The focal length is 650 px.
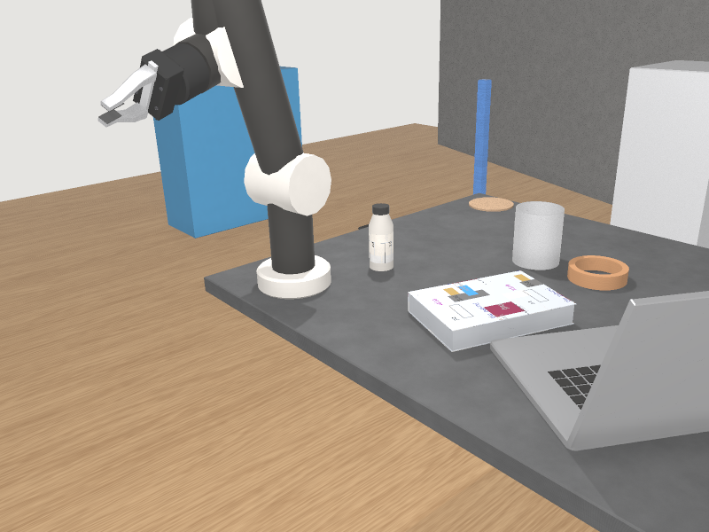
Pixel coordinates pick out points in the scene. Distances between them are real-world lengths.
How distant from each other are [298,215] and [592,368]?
497 millimetres

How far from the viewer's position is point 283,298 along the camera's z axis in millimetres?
1070

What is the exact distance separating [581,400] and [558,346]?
13.0 centimetres

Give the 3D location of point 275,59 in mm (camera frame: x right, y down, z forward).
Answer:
(-114, -297, 936)

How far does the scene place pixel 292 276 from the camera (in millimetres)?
1071

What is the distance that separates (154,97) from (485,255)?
0.66 m

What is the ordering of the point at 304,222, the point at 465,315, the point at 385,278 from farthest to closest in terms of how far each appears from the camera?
the point at 385,278
the point at 304,222
the point at 465,315

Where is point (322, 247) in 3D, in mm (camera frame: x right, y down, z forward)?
(-64, -36, 1291)

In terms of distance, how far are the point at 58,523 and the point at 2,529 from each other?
0.15 m

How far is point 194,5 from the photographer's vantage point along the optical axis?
88.7cm

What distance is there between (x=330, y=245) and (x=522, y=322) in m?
0.49

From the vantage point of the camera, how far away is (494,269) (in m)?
1.16

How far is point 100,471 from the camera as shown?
6.493 ft

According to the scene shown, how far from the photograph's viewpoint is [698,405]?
2.226 ft

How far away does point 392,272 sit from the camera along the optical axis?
116.4 cm

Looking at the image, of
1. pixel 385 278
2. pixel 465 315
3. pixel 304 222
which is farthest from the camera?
pixel 385 278

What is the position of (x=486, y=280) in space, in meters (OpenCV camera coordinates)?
(0.212, 0.023, 1.037)

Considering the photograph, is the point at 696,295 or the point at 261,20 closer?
the point at 696,295

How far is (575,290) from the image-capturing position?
1073 millimetres

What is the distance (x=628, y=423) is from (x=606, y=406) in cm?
5.2

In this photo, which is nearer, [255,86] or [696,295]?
[696,295]

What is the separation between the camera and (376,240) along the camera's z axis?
3.776ft
